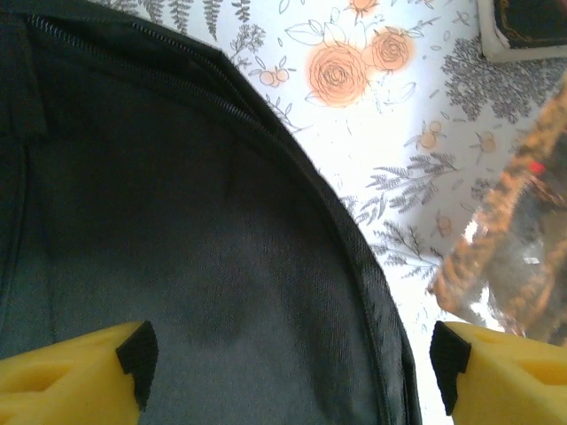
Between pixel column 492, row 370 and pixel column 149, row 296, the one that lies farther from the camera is pixel column 149, row 296.
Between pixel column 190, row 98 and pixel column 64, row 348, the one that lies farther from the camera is pixel column 190, row 98.
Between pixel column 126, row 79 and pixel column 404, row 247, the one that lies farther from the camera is pixel column 404, row 247.
